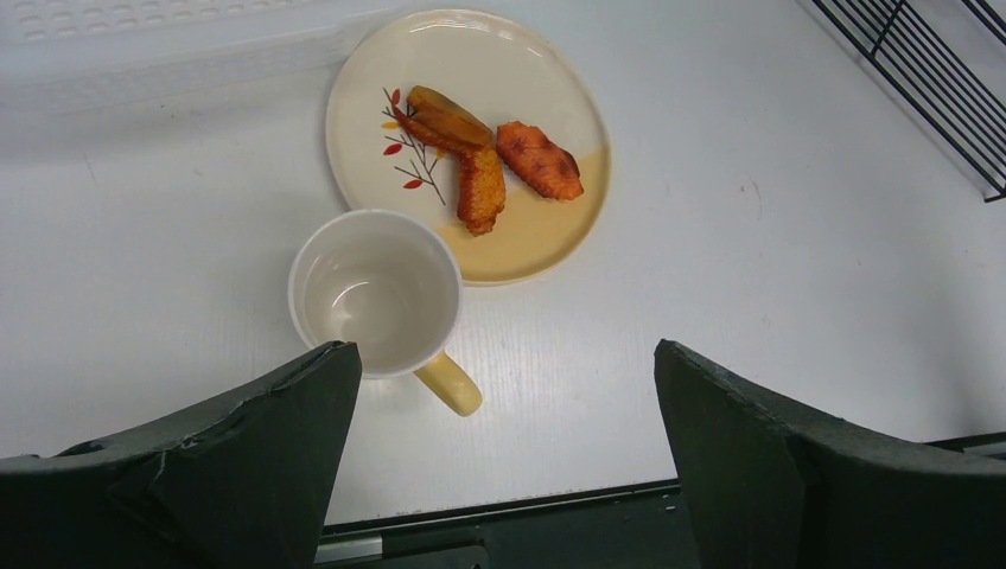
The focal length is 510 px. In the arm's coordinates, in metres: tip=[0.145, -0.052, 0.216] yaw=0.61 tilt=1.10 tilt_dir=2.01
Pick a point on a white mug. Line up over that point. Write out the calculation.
White mug: at (374, 285)
Where the gripper would land: (436, 377)
Gap right in the image ≈ -0.029 m
Gap up in the image ≈ 0.060 m
Image right, in the arm's axes = (cos(yaw), sin(yaw)) = (cos(0.61), sin(0.61)) = (0.820, 0.573)
Image up, in the arm's axes = (-sin(yaw), cos(yaw)) = (-0.573, 0.820)
Move = gap right × image right + gap up × image up = -0.029 × (0.820, 0.573) + 0.060 × (-0.573, 0.820) = (-0.058, 0.033) m
Target = tip + move = (0.145, -0.052) + (-0.058, 0.033) = (0.087, -0.019) m
Length of the move = √((-0.058)² + 0.033²) = 0.067 m
Lined up to begin with (within 0.02 m)? 0.067 ≥ 0.02, so no
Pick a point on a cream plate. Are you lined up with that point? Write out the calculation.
Cream plate: at (522, 231)
Where the gripper would land: (436, 377)
Gap right in the image ≈ 0.072 m
Gap up in the image ≈ 0.107 m
Image right, in the arm's axes = (cos(yaw), sin(yaw)) = (cos(0.61), sin(0.61)) = (0.820, 0.573)
Image up, in the arm's axes = (-sin(yaw), cos(yaw)) = (-0.573, 0.820)
Move = gap right × image right + gap up × image up = 0.072 × (0.820, 0.573) + 0.107 × (-0.573, 0.820) = (-0.002, 0.129) m
Target = tip + move = (0.145, -0.052) + (-0.002, 0.129) = (0.143, 0.077) m
Length of the move = √((-0.002)² + 0.129²) = 0.129 m
Lined up (within 0.02 m)? 0.129 ≥ 0.02, so no
